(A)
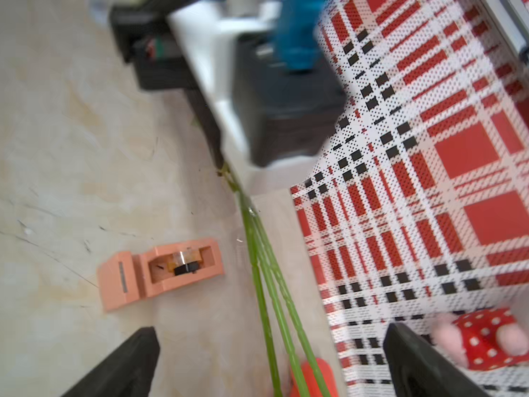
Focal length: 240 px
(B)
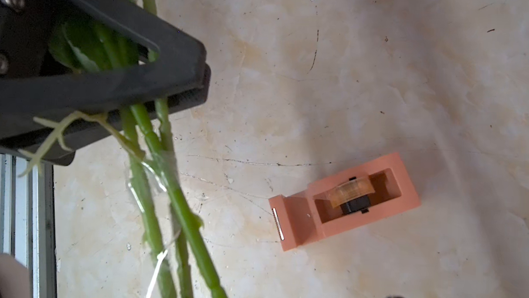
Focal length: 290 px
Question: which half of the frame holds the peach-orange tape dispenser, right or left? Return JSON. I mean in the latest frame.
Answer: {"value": "right"}

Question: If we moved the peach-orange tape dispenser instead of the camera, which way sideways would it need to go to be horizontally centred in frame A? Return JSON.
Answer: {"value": "right"}

